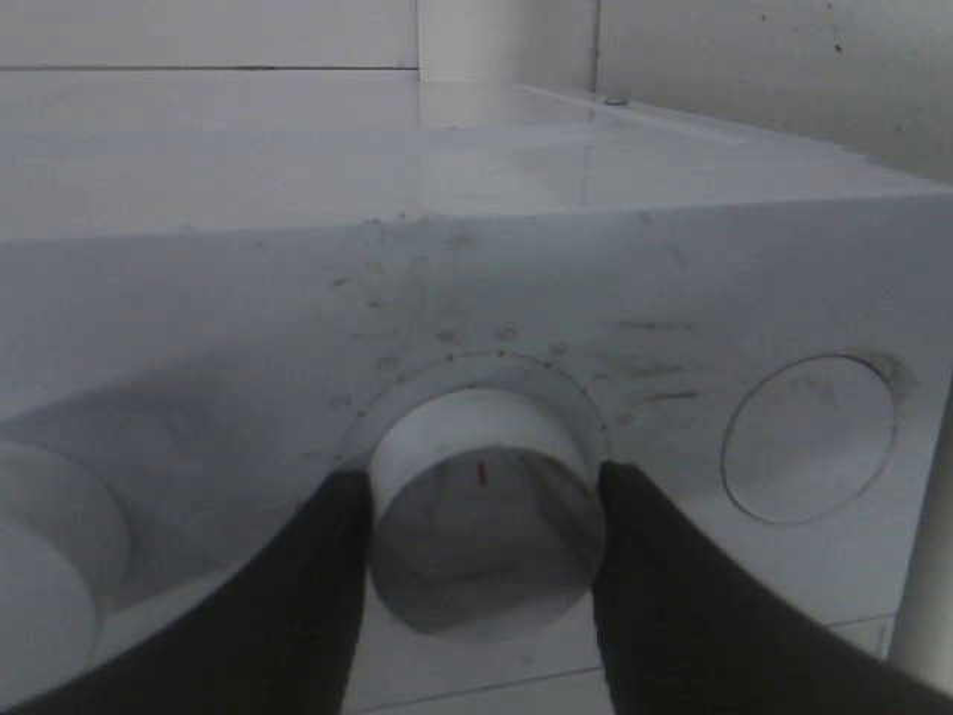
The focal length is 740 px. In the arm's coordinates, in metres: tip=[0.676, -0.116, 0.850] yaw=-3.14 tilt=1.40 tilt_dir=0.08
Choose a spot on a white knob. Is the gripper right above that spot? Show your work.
White knob: at (484, 508)
Where the gripper would land: (477, 522)
Gap right in the image ≈ 0.009 m
Gap up in the image ≈ 0.011 m
Image right, in the arm's axes = (cos(yaw), sin(yaw)) = (cos(-3.14), sin(-3.14)) = (-1.000, -0.002)
Image up, in the arm's axes = (-sin(yaw), cos(yaw)) = (0.002, -1.000)
Move = gap right × image right + gap up × image up = 0.009 × (-1.000, -0.002) + 0.011 × (0.002, -1.000) = (-0.009, -0.011) m
Goal = tip + move = (0.676, -0.116) + (-0.009, -0.011) = (0.667, -0.127) m
Distance to move = √((-0.009)² + (-0.011)²) = 0.014 m
Lined up (within 0.02 m)? 0.014 < 0.02, so yes
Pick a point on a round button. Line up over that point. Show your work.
Round button: at (812, 438)
Where the gripper would land: (477, 522)
Gap right in the image ≈ -0.009 m (as if seen from straight overhead; perspective puts the point's pixel right of the landing spot)
Gap up in the image ≈ 0.003 m
Image right, in the arm's axes = (cos(yaw), sin(yaw)) = (cos(-3.14), sin(-3.14)) = (-1.000, -0.002)
Image up, in the arm's axes = (-sin(yaw), cos(yaw)) = (0.002, -1.000)
Move = gap right × image right + gap up × image up = -0.009 × (-1.000, -0.002) + 0.003 × (0.002, -1.000) = (0.009, -0.003) m
Goal = tip + move = (0.676, -0.116) + (0.009, -0.003) = (0.685, -0.119) m
Distance to move = √(0.009² + (-0.003)²) = 0.009 m
Lined up already (within 0.02 m)? 0.009 < 0.02, so yes
